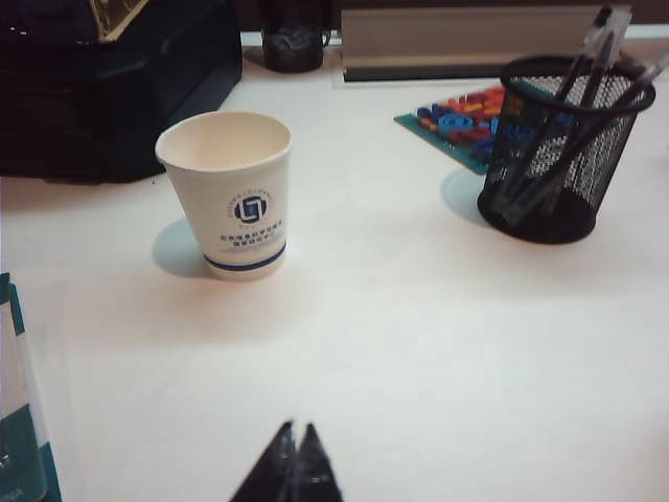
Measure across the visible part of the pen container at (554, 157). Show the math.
Real span ≈ 11.4 cm
Edge pixels: (548, 243), (580, 72)
Span in pixels = √((580 - 548)² + (243 - 72)²) = 174 px
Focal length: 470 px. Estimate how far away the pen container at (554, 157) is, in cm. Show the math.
Depth = focal length · real span / span in pixels = 470 · 11.4 / 174 = 30.8 cm
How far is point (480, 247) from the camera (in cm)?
32.6
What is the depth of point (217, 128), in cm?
29.2
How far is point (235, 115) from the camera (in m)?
0.29
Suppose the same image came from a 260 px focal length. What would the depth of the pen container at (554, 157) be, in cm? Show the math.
Depth = focal length · real span / span in pixels = 260 · 11.4 / 174 = 17.0 cm
